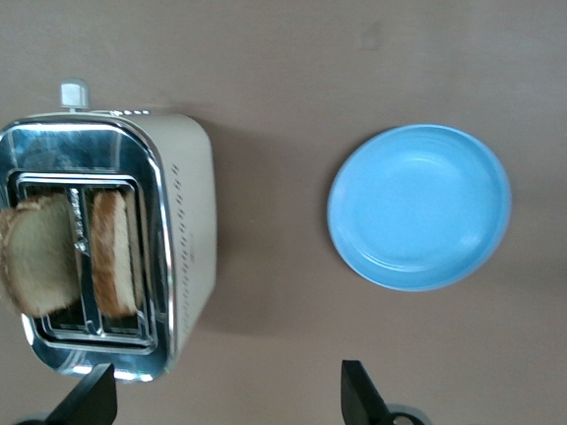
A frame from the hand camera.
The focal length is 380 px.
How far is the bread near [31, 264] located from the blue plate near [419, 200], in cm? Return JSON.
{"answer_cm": 40.8}
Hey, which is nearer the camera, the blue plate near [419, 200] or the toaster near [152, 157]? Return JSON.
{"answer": "toaster"}
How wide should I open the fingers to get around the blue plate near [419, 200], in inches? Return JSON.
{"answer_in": 8.0}
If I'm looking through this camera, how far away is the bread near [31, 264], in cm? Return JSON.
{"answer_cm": 30.8}
